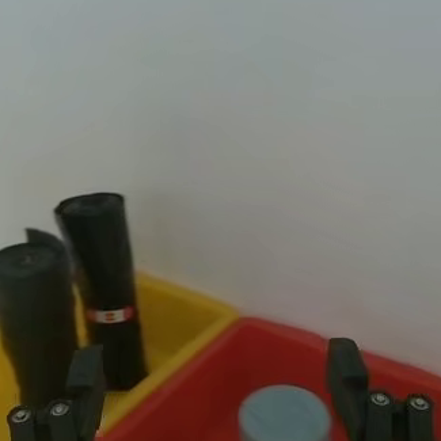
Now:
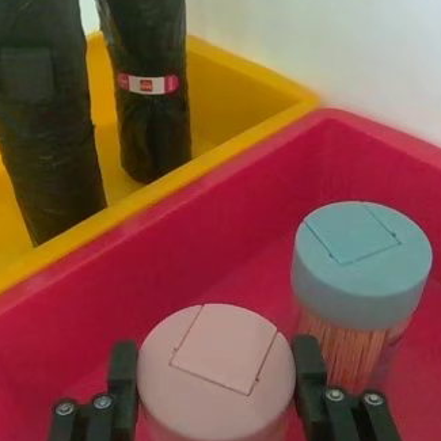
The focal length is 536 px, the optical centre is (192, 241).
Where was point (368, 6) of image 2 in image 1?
[259, 250]
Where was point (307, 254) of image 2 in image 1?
[250, 428]
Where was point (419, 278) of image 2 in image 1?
[324, 433]
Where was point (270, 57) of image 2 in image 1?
[197, 284]
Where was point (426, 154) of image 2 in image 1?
[317, 343]
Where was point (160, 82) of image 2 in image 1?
[120, 313]
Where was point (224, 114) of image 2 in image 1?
[167, 327]
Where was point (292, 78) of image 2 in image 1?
[215, 297]
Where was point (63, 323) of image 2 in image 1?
out of view
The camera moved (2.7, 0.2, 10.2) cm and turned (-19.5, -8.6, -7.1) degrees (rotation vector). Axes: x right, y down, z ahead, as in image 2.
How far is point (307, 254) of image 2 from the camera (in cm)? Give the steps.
Match in image 1: (250, 428)
Lens distortion: small
Without the rotation = (250, 428) rotated by (19.5, 8.6, 7.1) degrees = (316, 251)
Shift in x = 316 - 307 = 9 px, too small to triangulate
Depth by eye ~ 19.1 cm
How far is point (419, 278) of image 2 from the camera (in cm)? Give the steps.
Match in image 1: (324, 433)
Lens distortion: small
Without the rotation = (324, 433) rotated by (19.5, 8.6, 7.1) degrees = (388, 266)
Shift in x = 388 - 419 = -31 px
Pixels from centre = 388 - 192 = 196 px
Depth = (focal length * move right - pixels from centre * move ahead) / shift = (536 * 2.7 - 196 * 10.2) / (-31) = (1447.2 - 1999.2) / (-31) = -552 / (-31) = 17.8 cm
